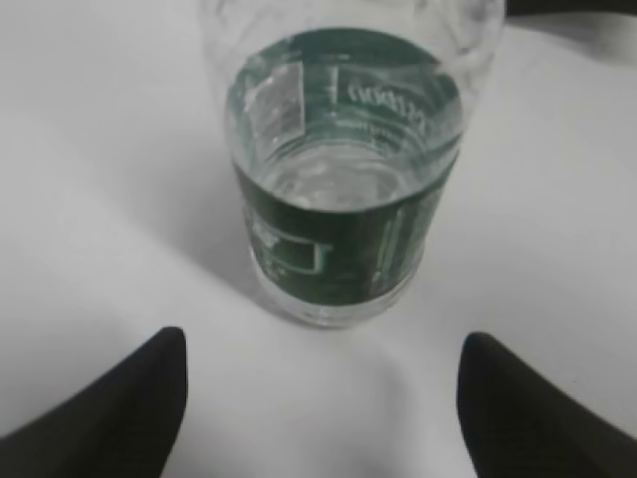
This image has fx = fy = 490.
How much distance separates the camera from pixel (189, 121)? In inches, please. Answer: Pixel (189, 121) sits about 8.7 inches away.
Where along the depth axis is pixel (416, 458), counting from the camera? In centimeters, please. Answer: Approximately 14.5 centimeters.
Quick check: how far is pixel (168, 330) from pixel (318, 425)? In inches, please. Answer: Approximately 2.4 inches.
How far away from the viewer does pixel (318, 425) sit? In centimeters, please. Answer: Close to 14.9 centimeters.
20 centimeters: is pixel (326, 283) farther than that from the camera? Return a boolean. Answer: false
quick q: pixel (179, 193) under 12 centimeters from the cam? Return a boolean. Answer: false
